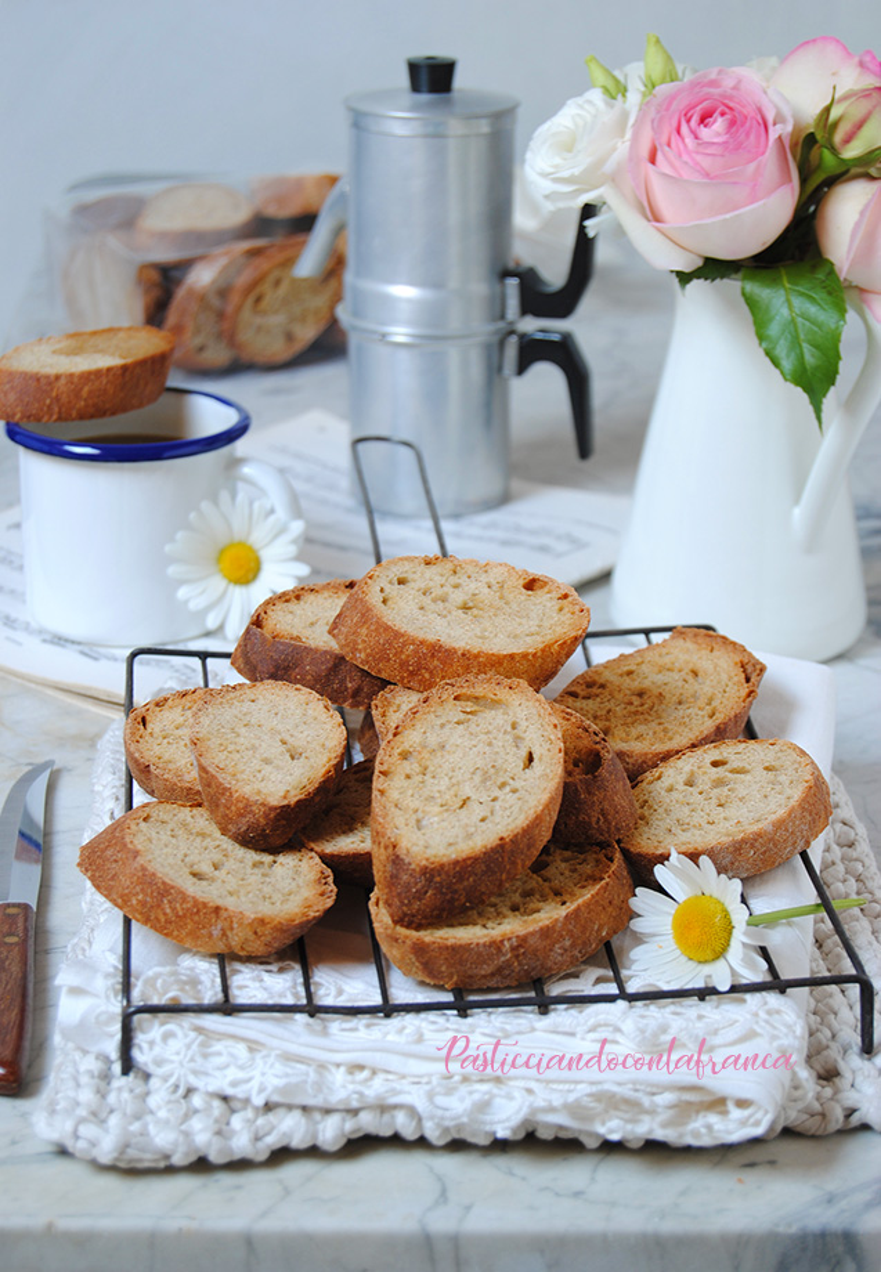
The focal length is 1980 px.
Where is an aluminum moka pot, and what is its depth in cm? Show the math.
Pixel: (440, 291)
Opposite edges: (419, 58), (457, 515)
Apparent size = sqrt((457 - 419)**2 + (515 - 58)**2) = 459 px
Real size ~ 22.0 cm
Depth = focal length * real size / apparent size = 1980 * 22.0 / 459 = 94.9 cm
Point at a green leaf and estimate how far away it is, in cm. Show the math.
Pixel: (800, 322)
Opposite edges: (782, 264), (822, 426)
Apparent size = sqrt((822 - 782)**2 + (426 - 264)**2) = 167 px
Real size ~ 6.3 cm
Depth = focal length * real size / apparent size = 1980 * 6.3 / 167 = 74.7 cm
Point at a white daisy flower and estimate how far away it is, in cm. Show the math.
Pixel: (235, 559)
Opposite edges: (191, 609), (277, 513)
Apparent size = sqrt((277 - 191)**2 + (609 - 513)**2) = 129 px
Real size ~ 5.5 cm
Depth = focal length * real size / apparent size = 1980 * 5.5 / 129 = 84.4 cm
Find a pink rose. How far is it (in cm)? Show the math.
Pixel: (710, 169)
Opposite edges: (667, 267), (751, 72)
Apparent size = sqrt((751 - 667)**2 + (267 - 72)**2) = 212 px
Real size ~ 7.8 cm
Depth = focal length * real size / apparent size = 1980 * 7.8 / 212 = 72.8 cm
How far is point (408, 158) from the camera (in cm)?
91.5
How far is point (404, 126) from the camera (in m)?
0.906
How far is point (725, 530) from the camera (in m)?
0.830
